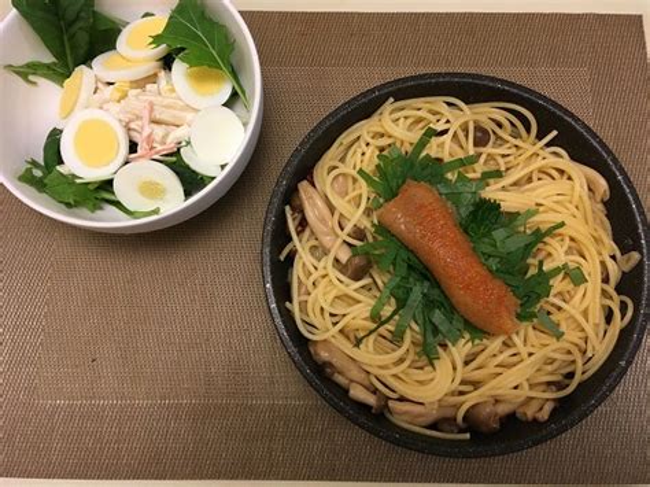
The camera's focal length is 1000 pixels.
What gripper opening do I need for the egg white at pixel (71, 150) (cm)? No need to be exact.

Around 4 cm.

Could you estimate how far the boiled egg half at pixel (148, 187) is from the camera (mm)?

Around 629 mm.

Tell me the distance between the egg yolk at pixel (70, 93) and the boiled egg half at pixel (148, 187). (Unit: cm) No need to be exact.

Around 9 cm.

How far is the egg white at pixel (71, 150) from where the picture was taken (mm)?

Around 637 mm.

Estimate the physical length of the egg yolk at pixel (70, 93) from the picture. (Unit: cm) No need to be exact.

Around 3 cm.

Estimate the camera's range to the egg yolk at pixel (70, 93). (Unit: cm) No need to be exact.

Around 65 cm.

